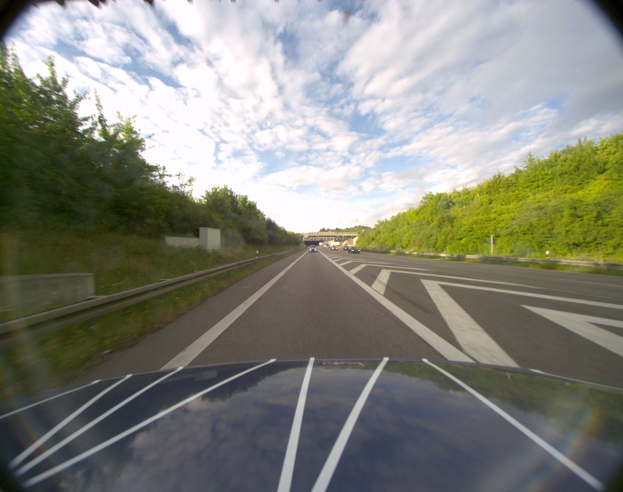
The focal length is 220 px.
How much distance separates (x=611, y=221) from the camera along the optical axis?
17.4m

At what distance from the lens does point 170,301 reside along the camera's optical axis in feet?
20.0

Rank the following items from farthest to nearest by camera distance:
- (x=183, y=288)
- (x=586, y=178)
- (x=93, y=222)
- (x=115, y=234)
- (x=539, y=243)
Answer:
(x=586, y=178) → (x=539, y=243) → (x=115, y=234) → (x=93, y=222) → (x=183, y=288)

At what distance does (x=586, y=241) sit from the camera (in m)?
18.5

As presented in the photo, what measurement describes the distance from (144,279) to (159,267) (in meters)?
1.44

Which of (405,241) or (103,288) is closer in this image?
(103,288)

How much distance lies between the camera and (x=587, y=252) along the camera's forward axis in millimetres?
18985

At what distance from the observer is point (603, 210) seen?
1957 cm

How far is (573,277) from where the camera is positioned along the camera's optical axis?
12.4 meters

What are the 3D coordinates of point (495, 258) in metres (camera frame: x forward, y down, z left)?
(21.43, 1.02, -17.86)

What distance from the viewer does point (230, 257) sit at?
1684 cm

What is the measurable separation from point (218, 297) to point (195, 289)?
2.72 ft

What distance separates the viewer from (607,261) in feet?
56.9

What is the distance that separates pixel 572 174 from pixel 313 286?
38.6 meters

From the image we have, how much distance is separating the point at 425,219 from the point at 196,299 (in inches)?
2101

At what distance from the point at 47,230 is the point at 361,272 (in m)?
13.7

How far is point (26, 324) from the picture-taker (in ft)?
11.8

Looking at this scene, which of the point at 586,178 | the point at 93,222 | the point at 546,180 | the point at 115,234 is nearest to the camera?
the point at 93,222

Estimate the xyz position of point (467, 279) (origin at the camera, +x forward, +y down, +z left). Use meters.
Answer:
(10.16, 1.45, -7.17)

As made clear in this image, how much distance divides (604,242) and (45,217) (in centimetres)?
3585

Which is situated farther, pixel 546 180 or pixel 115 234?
pixel 546 180

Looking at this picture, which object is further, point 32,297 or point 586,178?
point 586,178

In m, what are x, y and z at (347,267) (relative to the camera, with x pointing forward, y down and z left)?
(16.98, 1.43, -2.69)
